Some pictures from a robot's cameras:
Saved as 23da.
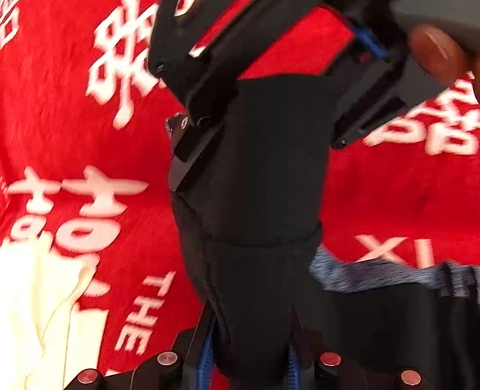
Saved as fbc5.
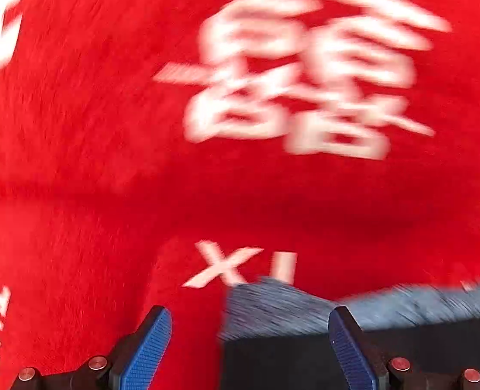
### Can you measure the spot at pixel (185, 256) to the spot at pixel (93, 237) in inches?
4.6 in

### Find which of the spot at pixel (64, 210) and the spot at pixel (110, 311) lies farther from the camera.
the spot at pixel (64, 210)

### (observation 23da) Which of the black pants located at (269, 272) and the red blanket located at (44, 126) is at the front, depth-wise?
the black pants

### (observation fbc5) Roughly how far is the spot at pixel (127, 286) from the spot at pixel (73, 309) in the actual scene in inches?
2.8 in

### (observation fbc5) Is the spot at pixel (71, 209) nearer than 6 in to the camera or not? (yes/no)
no

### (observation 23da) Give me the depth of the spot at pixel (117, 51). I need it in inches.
11.8 in

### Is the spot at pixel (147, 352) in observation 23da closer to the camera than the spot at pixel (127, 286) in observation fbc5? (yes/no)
yes

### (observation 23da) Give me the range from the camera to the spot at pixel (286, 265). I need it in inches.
2.7 in

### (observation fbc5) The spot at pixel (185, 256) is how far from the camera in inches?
10.9 in

